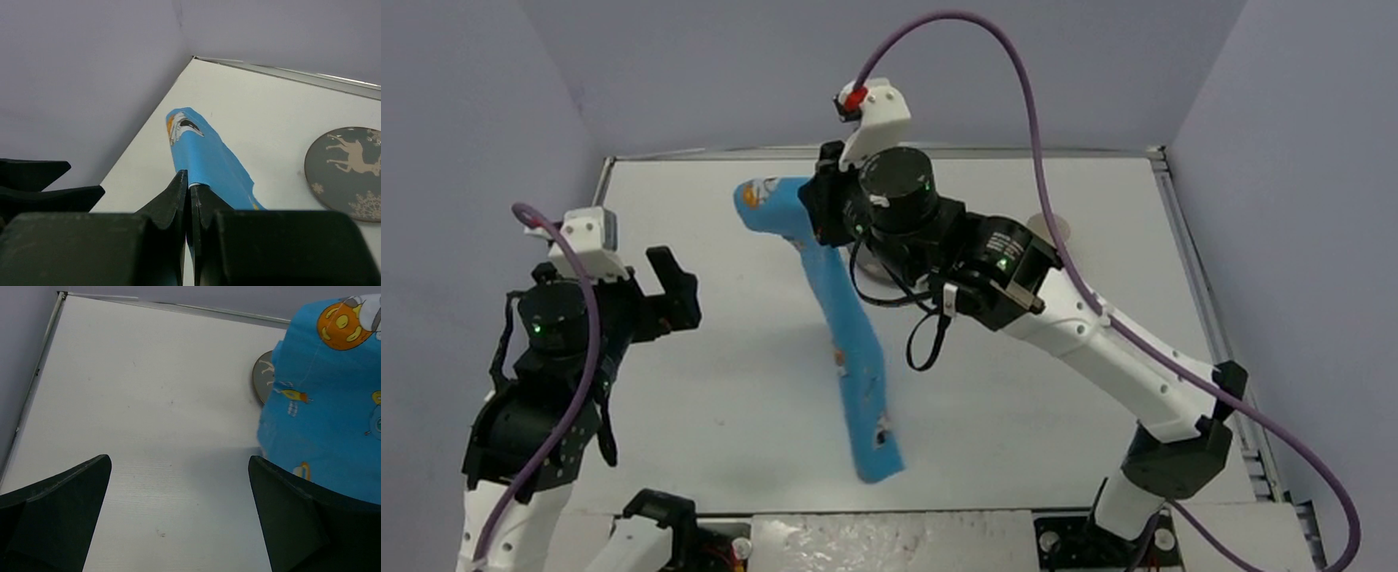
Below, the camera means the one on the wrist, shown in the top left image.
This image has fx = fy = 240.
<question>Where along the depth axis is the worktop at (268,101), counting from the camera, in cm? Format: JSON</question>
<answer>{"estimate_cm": 66.1}</answer>
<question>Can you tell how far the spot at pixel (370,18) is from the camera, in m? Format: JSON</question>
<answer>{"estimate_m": 0.468}</answer>
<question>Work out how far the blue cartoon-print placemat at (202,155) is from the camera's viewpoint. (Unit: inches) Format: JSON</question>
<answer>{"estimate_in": 6.2}</answer>
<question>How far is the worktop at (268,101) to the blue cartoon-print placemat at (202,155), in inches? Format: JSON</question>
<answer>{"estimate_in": 22.1}</answer>
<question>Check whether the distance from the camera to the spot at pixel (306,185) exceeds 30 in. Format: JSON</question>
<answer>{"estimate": false}</answer>
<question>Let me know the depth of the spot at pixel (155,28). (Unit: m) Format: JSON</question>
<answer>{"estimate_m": 0.705}</answer>
